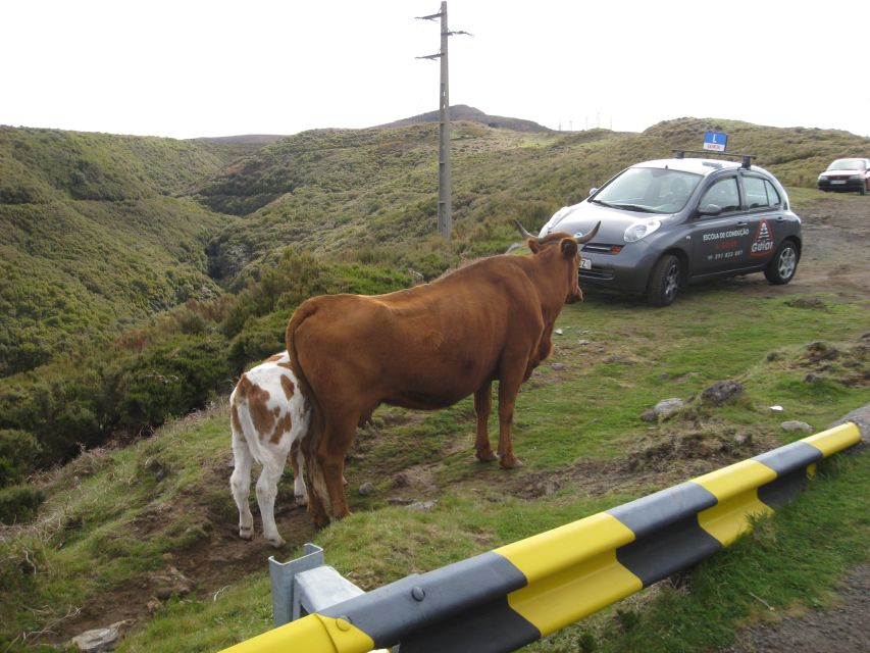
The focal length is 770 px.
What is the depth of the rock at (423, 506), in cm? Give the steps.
Endpoints: (407, 508), (436, 504)
Real size ≈ 21.9 cm
Size in the image = √((436 − 407)² + (508 − 504)²) = 29 px
Depth = focal length × real size ÷ size in the image = 770 × 21.9 ÷ 29 = 581.5 cm
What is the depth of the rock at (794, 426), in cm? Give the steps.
Endpoints: (780, 425), (813, 427)
Real size ≈ 25.0 cm
Size in the image = √((813 − 780)² + (427 − 425)²) = 33 px
Depth = focal length × real size ÷ size in the image = 770 × 25.0 ÷ 33 = 583.3 cm
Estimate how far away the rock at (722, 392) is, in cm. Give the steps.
Endpoints: (701, 400), (742, 384)
Real size ≈ 38.0 cm
Size in the image = √((742 − 701)² + (400 − 384)²) = 44 px
Depth = focal length × real size ÷ size in the image = 770 × 38.0 ÷ 44 = 665.0 cm
